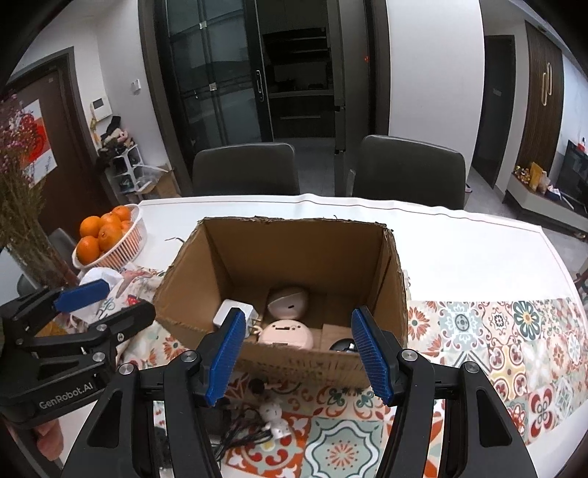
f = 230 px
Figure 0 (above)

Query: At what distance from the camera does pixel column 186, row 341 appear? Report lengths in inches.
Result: ~8.1in
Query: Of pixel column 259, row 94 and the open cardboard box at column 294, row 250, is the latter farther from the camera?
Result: no
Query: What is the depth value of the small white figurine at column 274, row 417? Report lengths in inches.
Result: ~8.3in
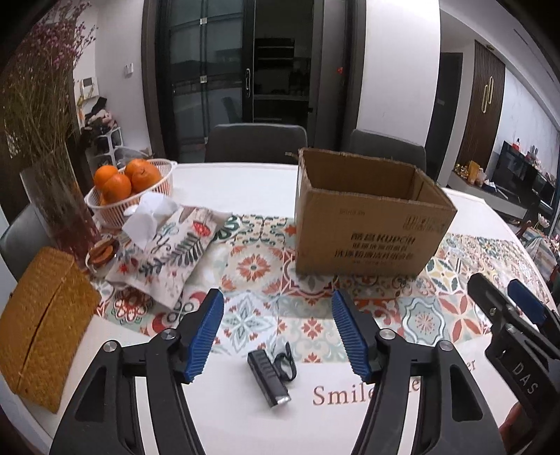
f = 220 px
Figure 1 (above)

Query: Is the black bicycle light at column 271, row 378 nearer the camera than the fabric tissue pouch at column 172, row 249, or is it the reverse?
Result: the black bicycle light
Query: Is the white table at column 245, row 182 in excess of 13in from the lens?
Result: yes
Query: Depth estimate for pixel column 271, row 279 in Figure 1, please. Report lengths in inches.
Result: ~12.6in
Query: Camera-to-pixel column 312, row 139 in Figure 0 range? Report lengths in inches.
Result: ~116.8in
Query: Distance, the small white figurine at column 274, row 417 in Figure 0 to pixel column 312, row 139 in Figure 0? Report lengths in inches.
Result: ~130.6in
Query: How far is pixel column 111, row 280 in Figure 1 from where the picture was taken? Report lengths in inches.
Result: ~10.1in
